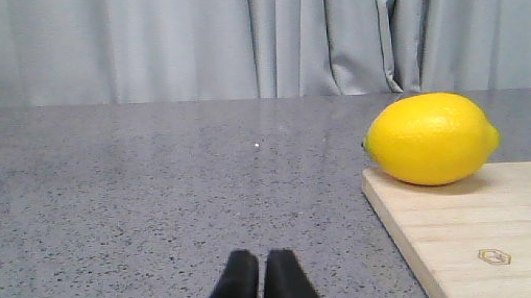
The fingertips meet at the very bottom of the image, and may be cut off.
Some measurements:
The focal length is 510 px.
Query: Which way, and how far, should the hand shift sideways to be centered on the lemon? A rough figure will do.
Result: 0.12 metres to the right
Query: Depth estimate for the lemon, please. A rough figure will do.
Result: approx. 0.35 metres
